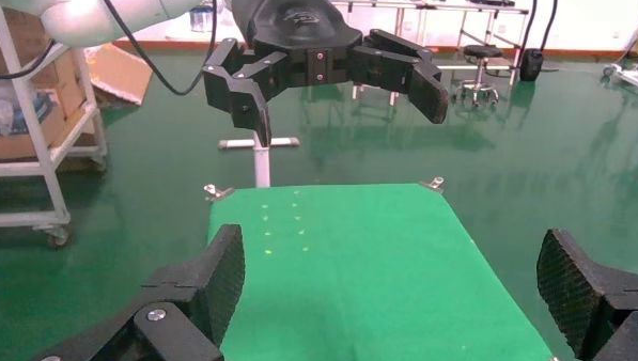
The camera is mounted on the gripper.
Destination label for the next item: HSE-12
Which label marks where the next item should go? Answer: The next item should go to the place labelled HSE-12.
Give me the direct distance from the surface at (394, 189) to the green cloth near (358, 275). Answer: 36.7cm
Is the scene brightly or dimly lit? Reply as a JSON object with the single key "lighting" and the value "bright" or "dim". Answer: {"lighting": "bright"}
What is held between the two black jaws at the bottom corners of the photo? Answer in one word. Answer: Nothing
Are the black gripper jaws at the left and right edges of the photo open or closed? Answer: Wide open
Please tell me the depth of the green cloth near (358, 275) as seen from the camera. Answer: 95.5cm
